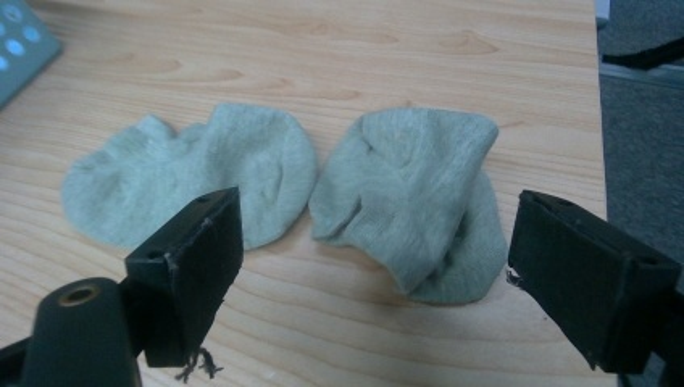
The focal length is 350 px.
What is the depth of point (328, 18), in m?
0.267
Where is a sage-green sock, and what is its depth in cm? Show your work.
Pixel: (155, 166)
Opposite edges: (66, 176), (315, 176)
Apparent span = 315 - 66 = 249 px
Real span ≈ 13.5 cm
Distance = focal length * real span / apparent span = 350 * 13.5 / 249 = 19.0 cm
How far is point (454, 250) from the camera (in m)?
0.153
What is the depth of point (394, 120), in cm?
17.3
